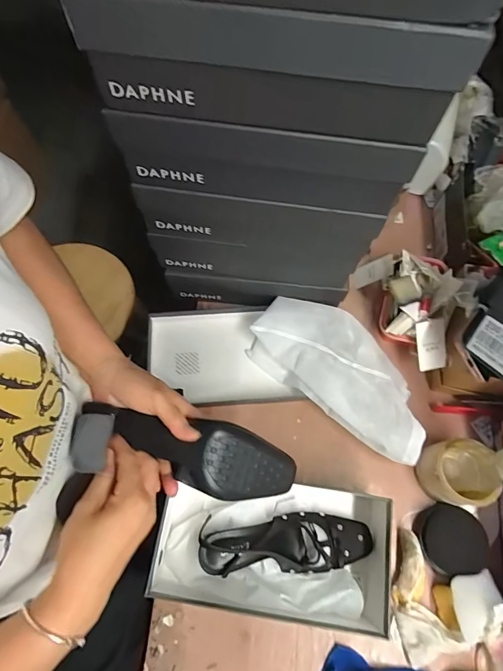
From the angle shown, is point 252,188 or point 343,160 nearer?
point 343,160

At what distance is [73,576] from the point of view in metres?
0.294

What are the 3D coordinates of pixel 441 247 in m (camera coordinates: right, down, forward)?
(0.359, -0.167, 0.727)

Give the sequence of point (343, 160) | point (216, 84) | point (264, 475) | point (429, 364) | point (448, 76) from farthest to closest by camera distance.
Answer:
point (429, 364) → point (264, 475) → point (343, 160) → point (216, 84) → point (448, 76)

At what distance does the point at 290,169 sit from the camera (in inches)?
15.26

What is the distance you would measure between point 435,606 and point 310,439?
0.276 meters

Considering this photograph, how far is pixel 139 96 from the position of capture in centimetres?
33.6

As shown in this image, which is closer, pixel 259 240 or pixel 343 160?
pixel 343 160

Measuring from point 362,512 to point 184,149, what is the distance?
20.84 inches

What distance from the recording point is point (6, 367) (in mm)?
247

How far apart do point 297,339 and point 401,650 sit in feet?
1.471

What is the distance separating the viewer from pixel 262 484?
1.355ft

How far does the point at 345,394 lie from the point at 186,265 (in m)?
0.318

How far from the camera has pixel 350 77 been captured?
11.50 inches

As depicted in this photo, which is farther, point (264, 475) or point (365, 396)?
point (365, 396)

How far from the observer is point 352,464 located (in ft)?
1.973

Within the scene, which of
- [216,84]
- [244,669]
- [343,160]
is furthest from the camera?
[244,669]

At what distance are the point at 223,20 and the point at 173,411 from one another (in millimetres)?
323

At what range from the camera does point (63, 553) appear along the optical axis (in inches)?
11.98

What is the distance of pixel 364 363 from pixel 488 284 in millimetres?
248

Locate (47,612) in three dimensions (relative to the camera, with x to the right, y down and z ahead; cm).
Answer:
(-14.9, 20.3, 28.2)

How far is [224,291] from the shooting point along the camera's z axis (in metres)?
0.660

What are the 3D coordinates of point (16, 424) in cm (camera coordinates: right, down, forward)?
(-16.1, 6.1, 26.3)
